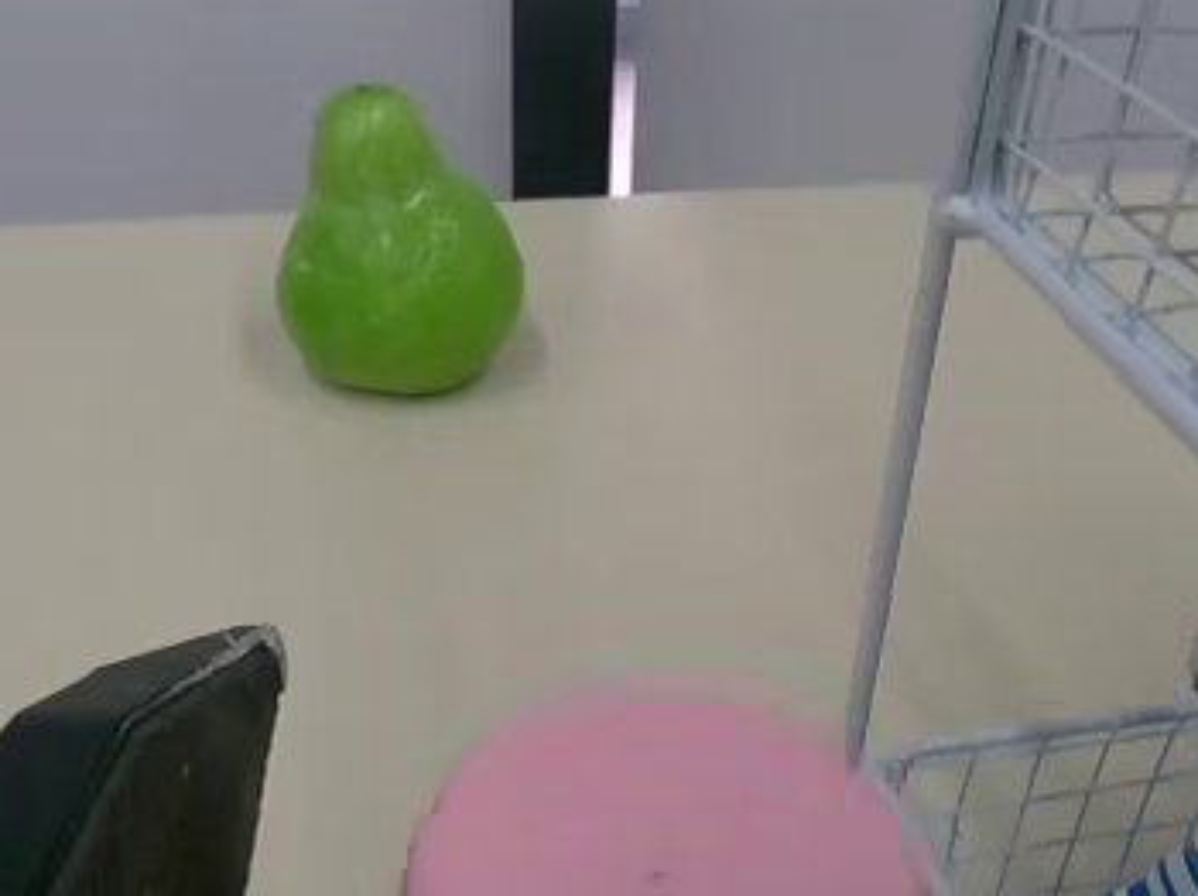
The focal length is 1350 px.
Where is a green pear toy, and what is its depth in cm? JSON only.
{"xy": [402, 258], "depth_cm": 38.3}
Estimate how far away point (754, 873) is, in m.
0.073
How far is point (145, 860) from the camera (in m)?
0.074
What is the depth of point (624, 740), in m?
0.080
